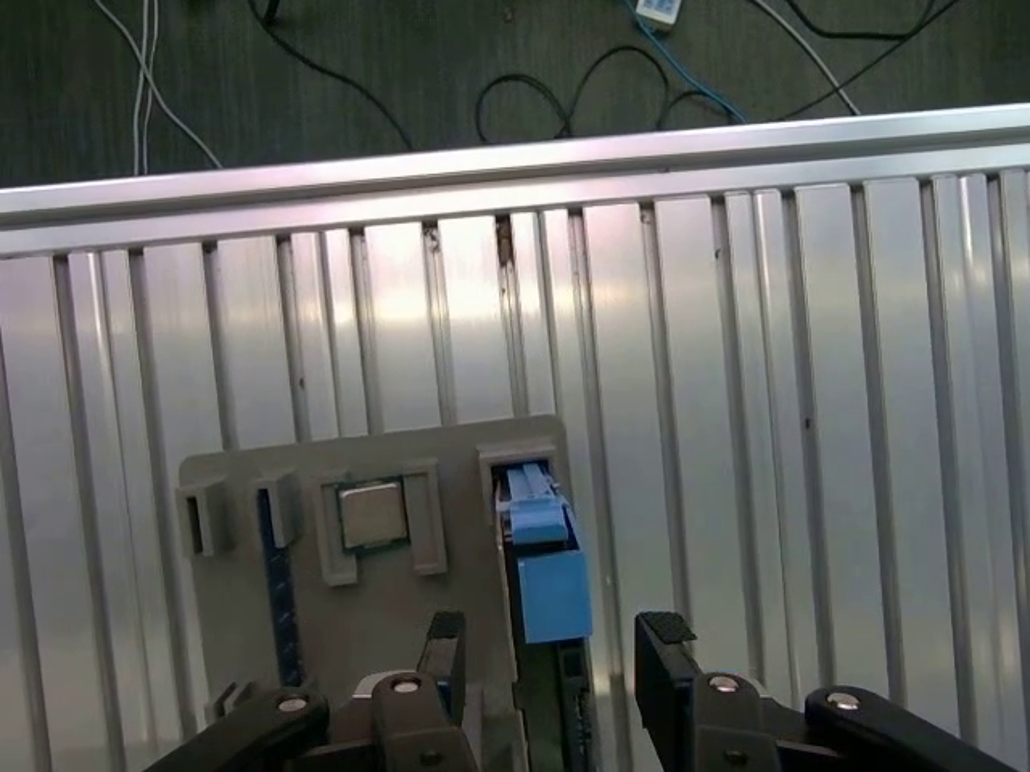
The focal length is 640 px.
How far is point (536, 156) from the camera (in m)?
0.35
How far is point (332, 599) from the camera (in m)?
0.34
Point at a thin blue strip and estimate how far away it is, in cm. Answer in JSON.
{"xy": [277, 595], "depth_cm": 32.2}
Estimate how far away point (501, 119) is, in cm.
118.0
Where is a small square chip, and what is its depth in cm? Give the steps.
Pixel: (372, 515)
Edges: (369, 485), (376, 547)
Size in pixels = √((376 - 369)² + (547 - 485)²) = 62 px
True size ≈ 3.3 cm
Distance from the camera = focal length · true size / size in pixels = 640 · 3.3 / 62 = 34.1 cm
